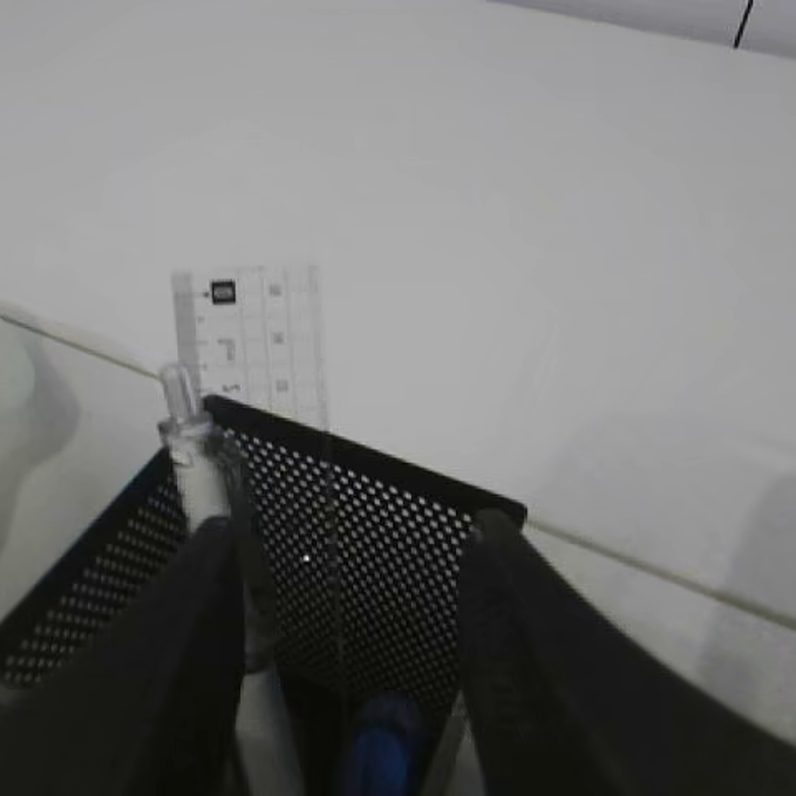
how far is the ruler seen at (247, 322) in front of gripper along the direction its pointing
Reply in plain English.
2.0 in forward.
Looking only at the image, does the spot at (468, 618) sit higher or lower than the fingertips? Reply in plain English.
The spot at (468, 618) is lower in the image.
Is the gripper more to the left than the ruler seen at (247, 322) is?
Nope
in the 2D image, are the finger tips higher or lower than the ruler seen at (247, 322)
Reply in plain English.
The finger tips are lower in the 2D image.
